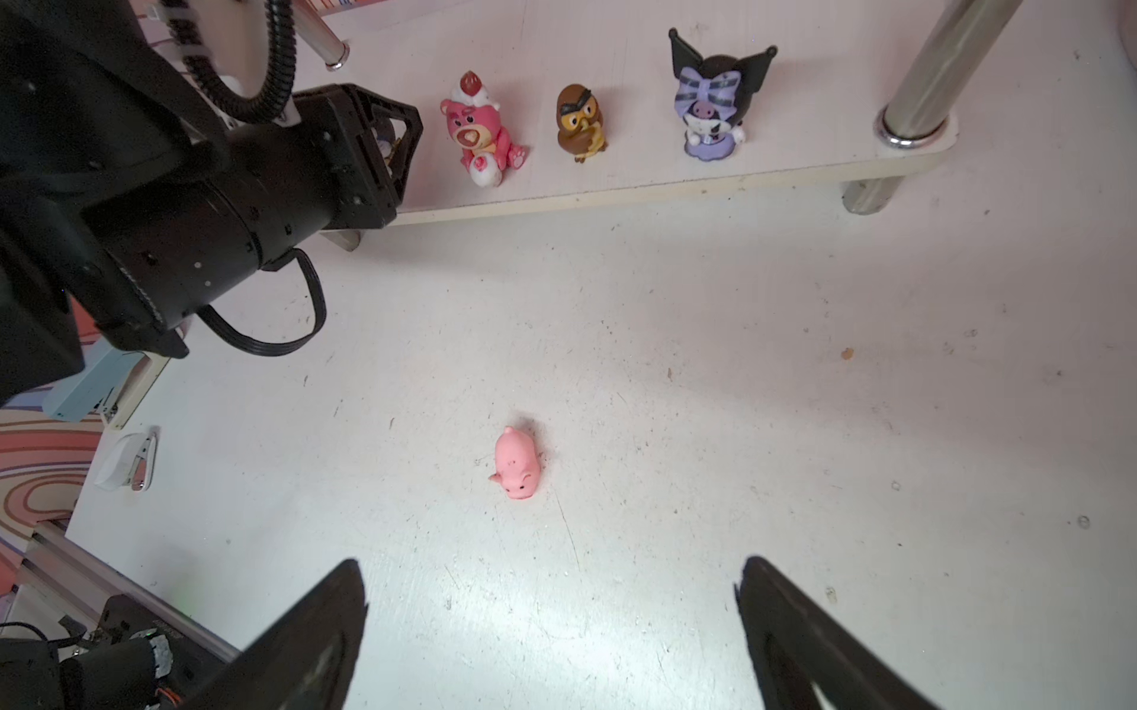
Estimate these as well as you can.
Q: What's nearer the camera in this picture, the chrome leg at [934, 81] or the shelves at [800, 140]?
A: the chrome leg
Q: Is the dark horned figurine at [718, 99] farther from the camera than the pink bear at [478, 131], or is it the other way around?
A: the pink bear
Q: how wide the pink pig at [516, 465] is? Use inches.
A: 1.4 inches
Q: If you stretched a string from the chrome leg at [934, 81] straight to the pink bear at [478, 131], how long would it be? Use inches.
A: 9.7 inches
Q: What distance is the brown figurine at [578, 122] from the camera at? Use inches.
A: 10.0 inches
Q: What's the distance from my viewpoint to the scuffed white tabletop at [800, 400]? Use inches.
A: 10.4 inches
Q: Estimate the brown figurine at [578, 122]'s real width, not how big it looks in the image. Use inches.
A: 1.2 inches
